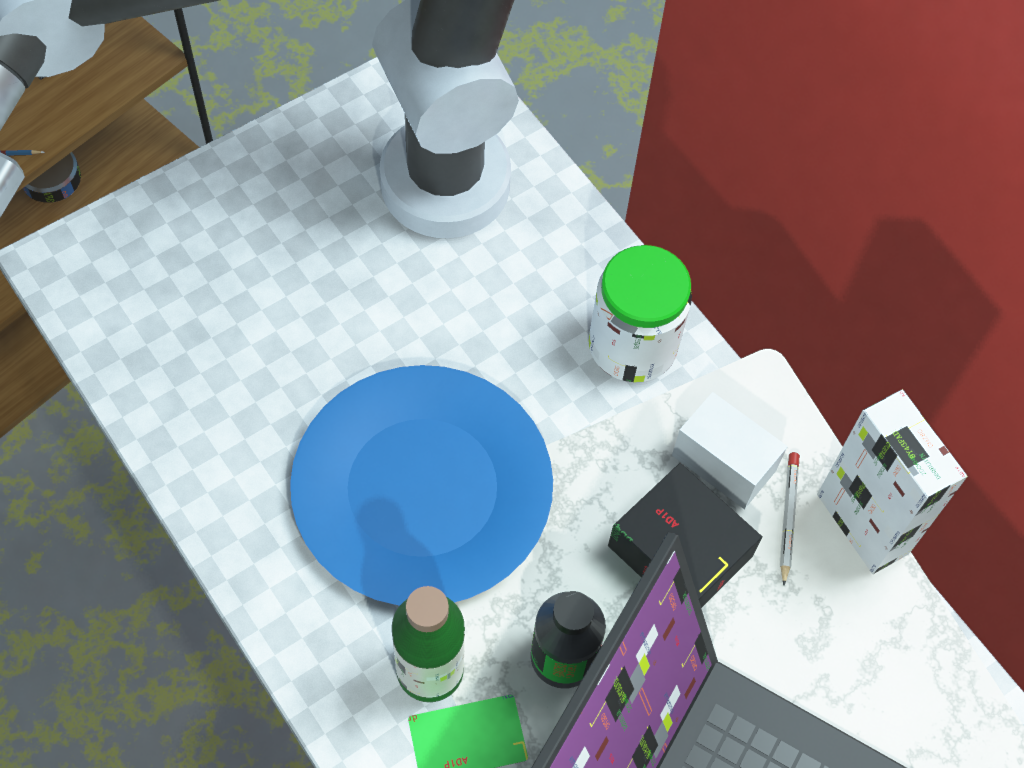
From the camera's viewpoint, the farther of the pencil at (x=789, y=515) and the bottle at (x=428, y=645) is the pencil.
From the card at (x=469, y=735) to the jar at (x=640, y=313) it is thirty-seven centimetres.
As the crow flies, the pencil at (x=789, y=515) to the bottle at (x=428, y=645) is thirty-five centimetres.
